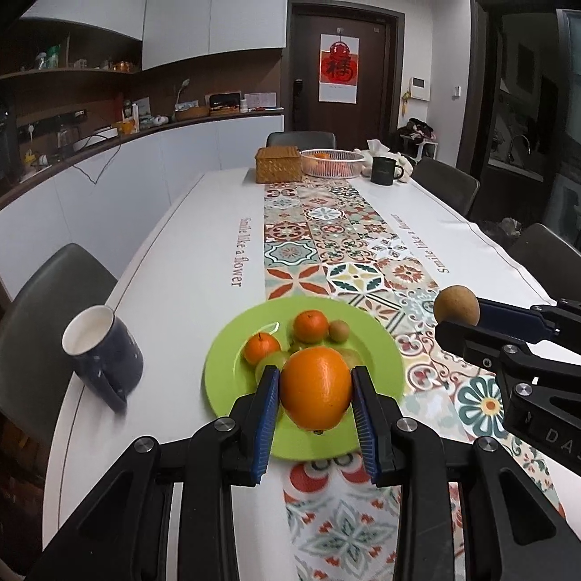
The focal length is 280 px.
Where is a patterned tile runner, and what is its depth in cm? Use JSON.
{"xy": [326, 245], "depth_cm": 53.1}
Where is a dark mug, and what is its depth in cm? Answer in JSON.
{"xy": [108, 359], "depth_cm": 22.5}
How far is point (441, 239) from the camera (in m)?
0.587
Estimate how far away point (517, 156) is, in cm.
203.3
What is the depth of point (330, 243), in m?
0.539
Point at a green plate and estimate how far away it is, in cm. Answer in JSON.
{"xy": [229, 380], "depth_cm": 27.8}
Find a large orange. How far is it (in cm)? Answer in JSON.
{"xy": [314, 384], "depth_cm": 10.2}
